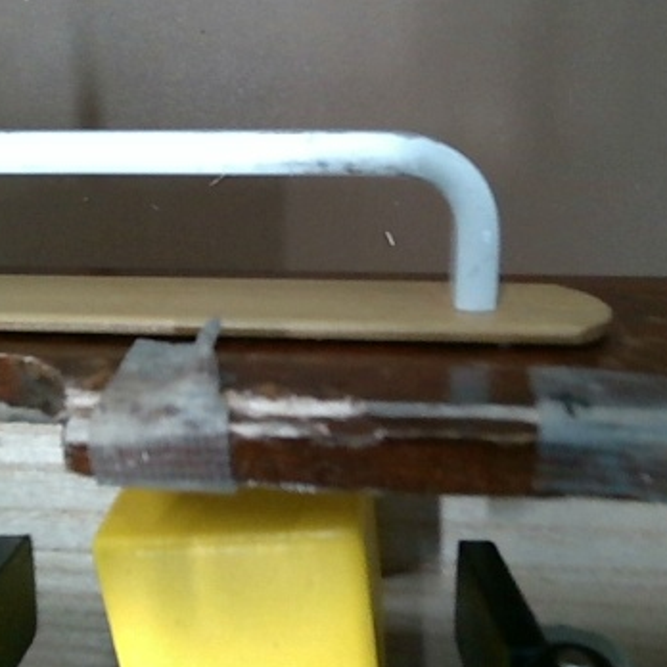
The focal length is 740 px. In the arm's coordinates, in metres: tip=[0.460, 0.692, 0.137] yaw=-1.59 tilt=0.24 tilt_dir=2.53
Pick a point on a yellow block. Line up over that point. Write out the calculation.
Yellow block: pixel (244, 604)
Where the gripper would land: (252, 560)
Gap right in the image ≈ 0.005 m
Gap up in the image ≈ 0.013 m, after correcting for the viewing angle (in raw pixels, the point is below the landing spot)
Image right, in the arm's axes = (cos(yaw), sin(yaw)) = (cos(-1.59), sin(-1.59)) = (-0.019, -1.000)
Image up, in the arm's axes = (-sin(yaw), cos(yaw)) = (1.000, -0.019)
Move = gap right × image right + gap up × image up = 0.005 × (-0.019, -1.000) + 0.013 × (1.000, -0.019) = (0.013, -0.005) m
New position = tip + move = (0.460, 0.692) + (0.013, -0.005) = (0.473, 0.687) m
Length of the move = √(0.013² + (-0.005)²) = 0.014 m
Lined up to begin with (within 0.02 m)? 0.014 < 0.02, so yes
